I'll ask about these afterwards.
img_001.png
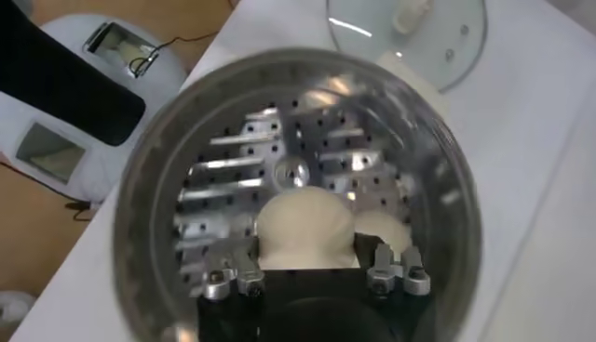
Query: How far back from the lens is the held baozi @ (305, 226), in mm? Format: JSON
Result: {"answer_mm": 226}
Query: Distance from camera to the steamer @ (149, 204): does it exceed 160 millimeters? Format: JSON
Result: {"answer": true}
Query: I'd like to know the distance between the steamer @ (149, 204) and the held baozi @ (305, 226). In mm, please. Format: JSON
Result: {"answer_mm": 150}
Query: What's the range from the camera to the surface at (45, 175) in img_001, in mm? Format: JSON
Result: {"answer_mm": 907}
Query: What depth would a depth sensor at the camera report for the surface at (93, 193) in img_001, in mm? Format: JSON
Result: {"answer_mm": 904}
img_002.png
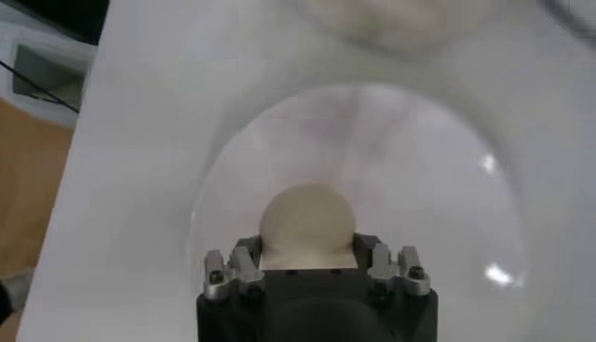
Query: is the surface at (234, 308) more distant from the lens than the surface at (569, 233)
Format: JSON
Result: {"answer": false}
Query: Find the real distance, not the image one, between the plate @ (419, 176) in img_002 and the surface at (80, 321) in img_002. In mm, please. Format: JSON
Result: {"answer_mm": 346}
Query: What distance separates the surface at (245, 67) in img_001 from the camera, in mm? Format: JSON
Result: {"answer_mm": 283}
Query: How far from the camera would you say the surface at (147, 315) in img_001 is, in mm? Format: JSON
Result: {"answer_mm": 240}
